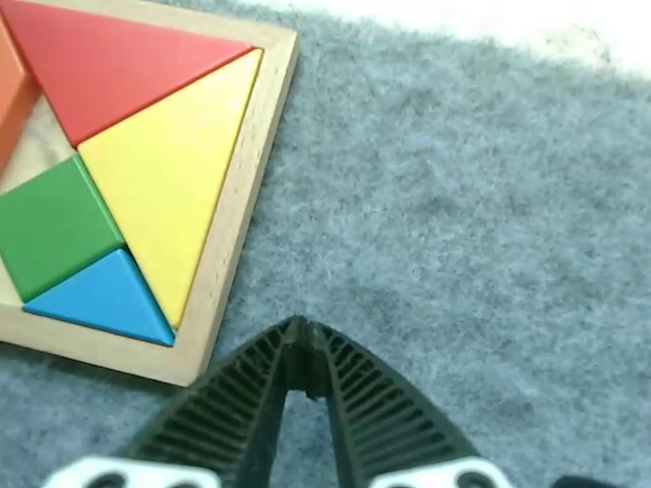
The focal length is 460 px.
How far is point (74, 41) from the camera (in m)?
0.150
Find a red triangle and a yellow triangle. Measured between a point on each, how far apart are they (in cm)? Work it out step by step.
Red triangle: pixel (103, 68), depth ≈ 14.7 cm
Yellow triangle: pixel (157, 165), depth ≈ 14.1 cm
Difference across the image ≈ 3.8 cm
Depth difference = 14.7 - 14.1 = 0.6 cm
Straight-line distance = √(difference across the image² + depth difference²) = √(3.8² + 0.6²) = 3.8 cm
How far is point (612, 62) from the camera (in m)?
0.156
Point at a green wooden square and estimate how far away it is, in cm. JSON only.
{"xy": [57, 226], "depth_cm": 13.6}
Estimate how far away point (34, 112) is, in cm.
15.0
